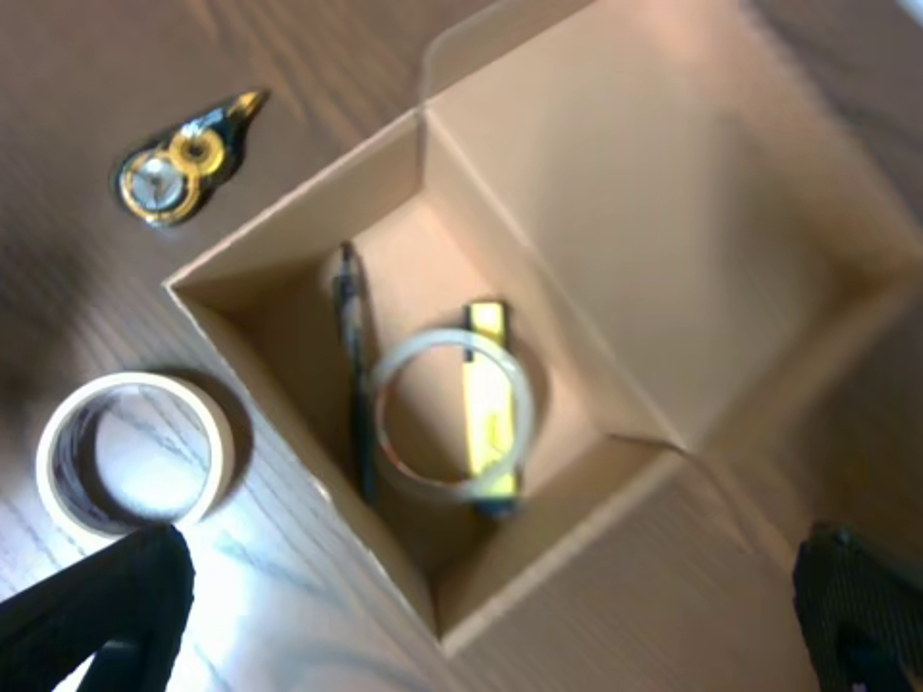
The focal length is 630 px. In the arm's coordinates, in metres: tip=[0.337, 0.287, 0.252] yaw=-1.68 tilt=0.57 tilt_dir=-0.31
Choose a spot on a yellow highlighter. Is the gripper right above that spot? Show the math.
Yellow highlighter: at (485, 383)
Going straight down, the gripper lands at: (431, 462)
Gap right in the picture ≈ 0.029 m
Gap up in the picture ≈ 0.044 m
Picture right, in the arm's axes = (cos(yaw), sin(yaw)) = (cos(-1.68), sin(-1.68)) = (-0.109, -0.994)
Picture up, in the arm's axes = (-sin(yaw), cos(yaw)) = (0.994, -0.109)
Move = gap right × picture right + gap up × picture up = 0.029 × (-0.109, -0.994) + 0.044 × (0.994, -0.109) = (0.041, -0.034) m
Goal = tip + move = (0.337, 0.287) + (0.041, -0.034) = (0.378, 0.253) m
Distance to move = √(0.041² + (-0.034)²) = 0.053 m
Lined up (within 0.02 m)? 0.053 ≥ 0.02, so no
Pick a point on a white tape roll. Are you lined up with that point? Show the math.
White tape roll: at (89, 521)
Going straight down, the gripper lands at: (431, 462)
Gap right in the picture ≈ -0.176 m
Gap up in the picture ≈ -0.029 m
Picture right, in the arm's axes = (cos(yaw), sin(yaw)) = (cos(-1.68), sin(-1.68)) = (-0.109, -0.994)
Picture up, in the arm's axes = (-sin(yaw), cos(yaw)) = (0.994, -0.109)
Move = gap right × picture right + gap up × picture up = -0.176 × (-0.109, -0.994) + (-0.029) × (0.994, -0.109) = (-0.010, 0.178) m
Goal = tip + move = (0.337, 0.287) + (-0.010, 0.178) = (0.327, 0.465) m
Distance to move = √((-0.010)² + 0.178²) = 0.178 m
Lined up (within 0.02 m)? 0.178 ≥ 0.02, so no
